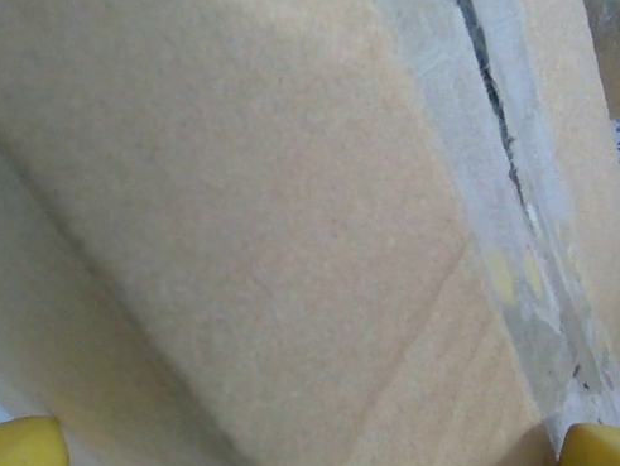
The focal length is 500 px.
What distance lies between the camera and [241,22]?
5.6 cm

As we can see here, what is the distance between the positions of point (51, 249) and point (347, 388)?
38mm

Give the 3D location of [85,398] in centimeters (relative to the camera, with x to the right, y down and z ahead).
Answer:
(-3.6, 2.6, 7.7)

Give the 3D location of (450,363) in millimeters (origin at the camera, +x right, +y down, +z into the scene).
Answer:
(22, 21, 77)

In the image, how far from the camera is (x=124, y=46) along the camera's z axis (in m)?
0.048

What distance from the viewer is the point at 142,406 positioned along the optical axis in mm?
61

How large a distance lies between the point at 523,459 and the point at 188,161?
0.255ft

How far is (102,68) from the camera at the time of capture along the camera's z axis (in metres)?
0.047

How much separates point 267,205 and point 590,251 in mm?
97

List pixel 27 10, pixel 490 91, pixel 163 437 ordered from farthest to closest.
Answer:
1. pixel 490 91
2. pixel 163 437
3. pixel 27 10

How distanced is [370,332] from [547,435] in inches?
2.10

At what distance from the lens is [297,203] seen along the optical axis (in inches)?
2.38

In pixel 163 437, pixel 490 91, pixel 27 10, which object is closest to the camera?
pixel 27 10

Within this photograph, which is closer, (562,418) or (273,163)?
(273,163)

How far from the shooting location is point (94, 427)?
86 millimetres

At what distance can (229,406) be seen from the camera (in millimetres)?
52

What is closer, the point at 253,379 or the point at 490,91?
the point at 253,379

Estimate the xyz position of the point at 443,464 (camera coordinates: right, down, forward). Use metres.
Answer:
(0.020, 0.034, 0.071)

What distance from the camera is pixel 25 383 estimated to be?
101mm

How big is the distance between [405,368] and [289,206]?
30 millimetres

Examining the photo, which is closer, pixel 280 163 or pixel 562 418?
pixel 280 163

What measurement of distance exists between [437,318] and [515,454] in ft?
0.103

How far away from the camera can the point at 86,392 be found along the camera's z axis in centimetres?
7.4
